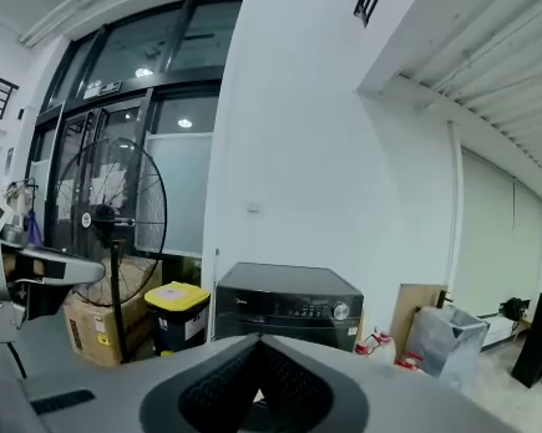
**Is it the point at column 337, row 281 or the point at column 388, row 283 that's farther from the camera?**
point at column 388, row 283

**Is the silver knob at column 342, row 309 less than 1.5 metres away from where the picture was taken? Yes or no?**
yes

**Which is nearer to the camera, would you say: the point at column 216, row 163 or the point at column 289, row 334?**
point at column 289, row 334

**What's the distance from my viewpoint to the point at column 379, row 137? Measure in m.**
1.52

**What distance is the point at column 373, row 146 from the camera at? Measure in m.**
1.52

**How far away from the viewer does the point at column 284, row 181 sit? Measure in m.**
1.47

